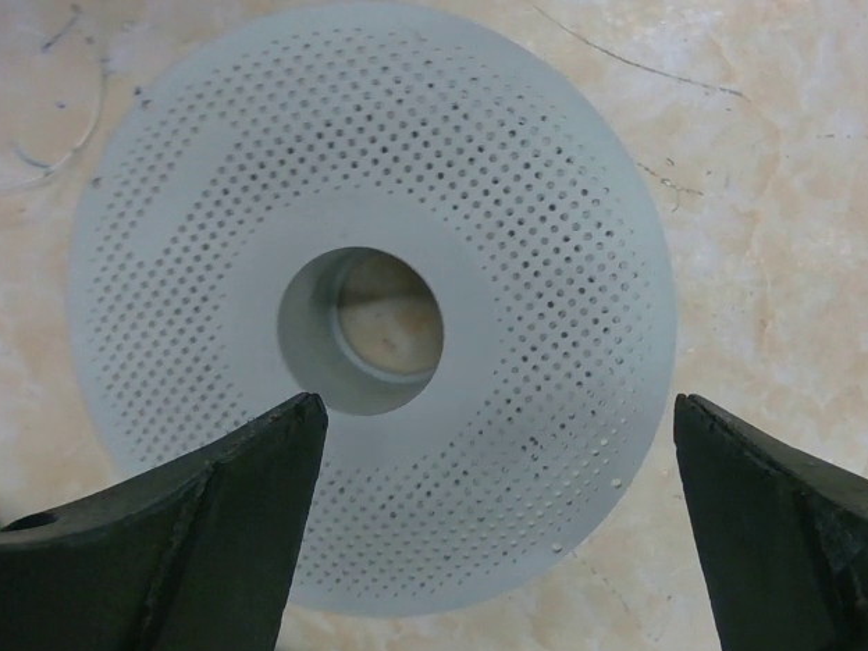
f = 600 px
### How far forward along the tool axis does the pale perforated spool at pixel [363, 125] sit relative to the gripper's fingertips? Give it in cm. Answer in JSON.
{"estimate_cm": 8.3}

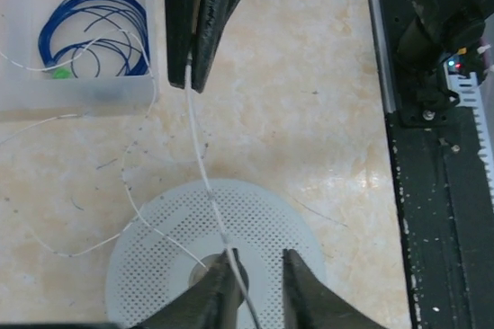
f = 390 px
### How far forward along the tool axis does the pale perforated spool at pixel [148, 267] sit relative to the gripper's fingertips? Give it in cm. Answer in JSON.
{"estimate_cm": 10.4}

